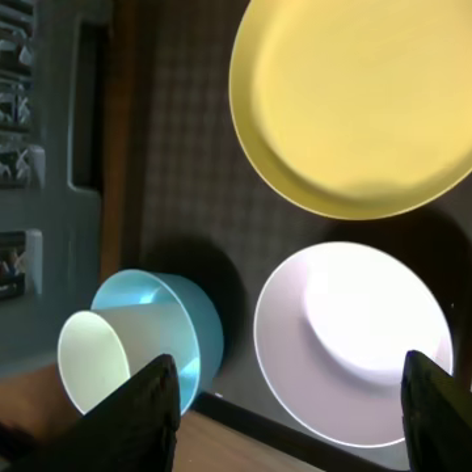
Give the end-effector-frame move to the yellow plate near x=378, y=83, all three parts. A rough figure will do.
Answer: 6 centimetres to the right, 5 centimetres up and 21 centimetres forward
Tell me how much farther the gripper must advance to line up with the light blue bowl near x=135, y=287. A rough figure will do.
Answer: 22 centimetres
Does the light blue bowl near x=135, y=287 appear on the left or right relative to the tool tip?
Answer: Left
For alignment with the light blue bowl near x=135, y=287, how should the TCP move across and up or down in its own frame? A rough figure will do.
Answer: 12 centimetres to the left and 11 centimetres down
